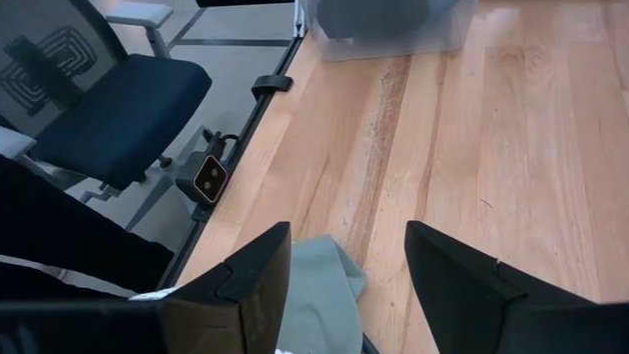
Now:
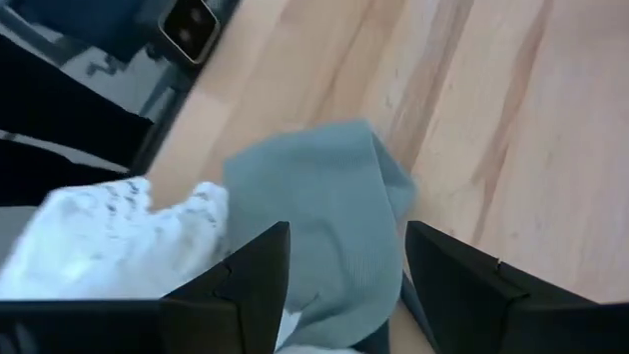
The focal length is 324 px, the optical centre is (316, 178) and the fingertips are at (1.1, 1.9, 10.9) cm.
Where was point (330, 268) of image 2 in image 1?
[317, 334]
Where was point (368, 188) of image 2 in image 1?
[336, 279]
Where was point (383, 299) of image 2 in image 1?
[352, 352]
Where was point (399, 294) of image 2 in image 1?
[361, 348]
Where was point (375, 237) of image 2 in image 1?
[343, 311]
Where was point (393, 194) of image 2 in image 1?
[352, 282]
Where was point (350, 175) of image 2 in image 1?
[324, 272]
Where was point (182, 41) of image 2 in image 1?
[205, 189]
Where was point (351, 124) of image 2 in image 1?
[322, 237]
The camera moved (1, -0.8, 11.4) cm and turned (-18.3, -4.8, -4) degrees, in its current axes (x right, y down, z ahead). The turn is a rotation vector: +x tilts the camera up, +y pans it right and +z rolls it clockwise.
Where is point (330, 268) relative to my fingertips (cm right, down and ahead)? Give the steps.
Same point in image 1: (317, 334)
Lens distortion: small
Corrected for the turn = (317, 334) rotated by (18.3, 4.8, 4) degrees = (337, 221)
Shift in y = 221 - 268 = -47 px
Pixels from centre = 221 - 178 = 43 px
Depth = (focal length · move down - pixels from centre · move ahead) / shift = (324 · (-0.8) - 43 · 11.4) / (-47) = (-259.2 - 490.2) / (-47) = -749.4 / (-47) = 15.9 cm
Right of the camera = (x - centre x) · depth / focal length = (330 - 316) · 15.9 / 324 = 0.7 cm
Down from the camera = (y - centre y) · depth / focal length = (268 - 178) · 15.9 / 324 = 4.4 cm
Offset = (right, down, depth) - fingertips = (0.7, 4.4, 15.9) - (1.1, 1.9, 10.9) = (-0.4, 2.5, 5.0) cm
Between the fingers? no
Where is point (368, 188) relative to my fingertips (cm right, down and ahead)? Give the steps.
Same point in image 1: (336, 279)
Lens distortion: small
Corrected for the turn = (336, 279) rotated by (18.3, 4.8, 4) degrees = (359, 175)
Shift in y = 175 - 188 = -13 px
Pixels from centre = 175 - 178 = -3 px
Depth = (focal length · move down - pixels from centre · move ahead) / shift = (324 · (-0.8) - (-3) · 11.4) / (-13) = (-259.2 - (-34.2)) / (-13) = -225 / (-13) = 17.3 cm
Right of the camera = (x - centre x) · depth / focal length = (368 - 316) · 17.3 / 324 = 2.8 cm
Down from the camera = (y - centre y) · depth / focal length = (188 - 178) · 17.3 / 324 = 0.5 cm
Offset = (right, down, depth) - fingertips = (2.8, 0.5, 17.3) - (1.1, 1.9, 10.9) = (1.7, -1.4, 6.4) cm
Between the fingers? no
